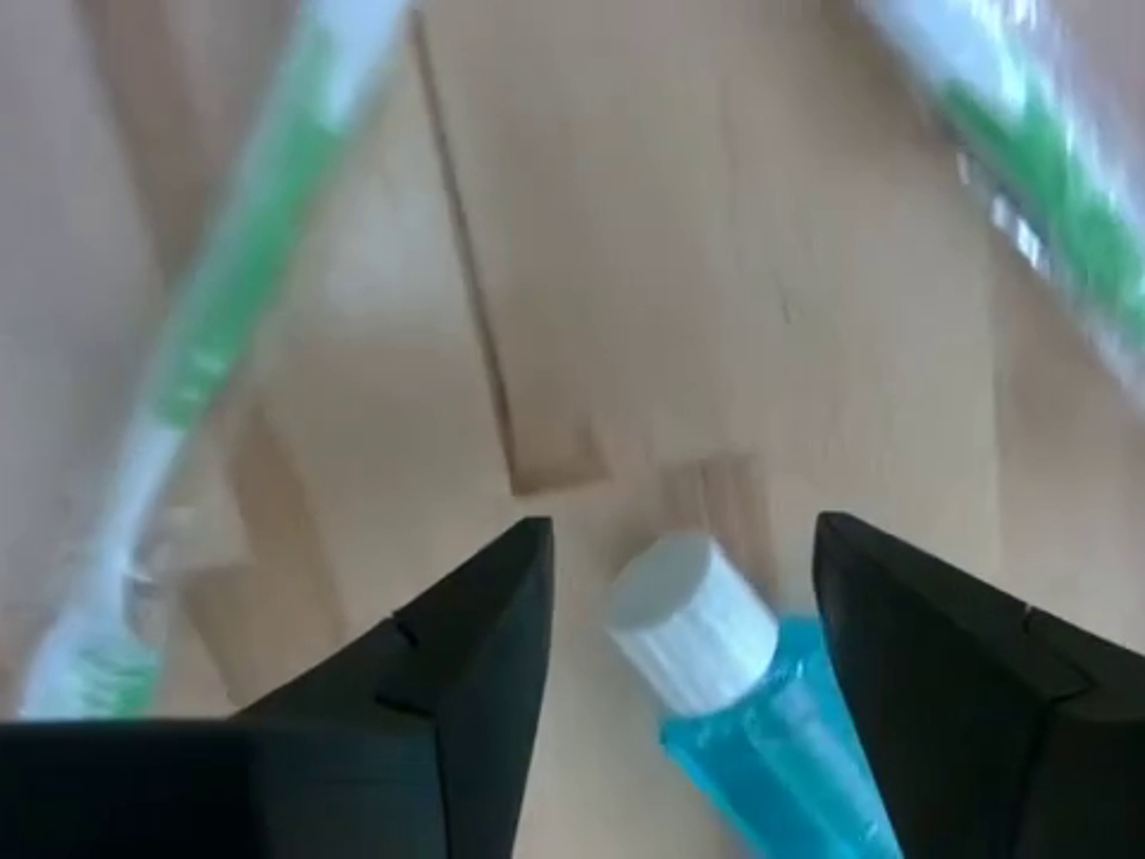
Question: Is the white cap at (x=690, y=619) narrow enough relative to a 0.051 meters gripper opening?
Answer: Yes

Question: Which side of the image would the white cap at (x=690, y=619) move toward on its way to the green-and-white toothbrush at (x=96, y=664), the left or the right?
Answer: Left

Question: Would a person carrying the blue bottle at (x=759, y=738) over to the green-and-white toothbrush at (x=96, y=664) have to move it toward the right or the left side of the photo?
Answer: Left

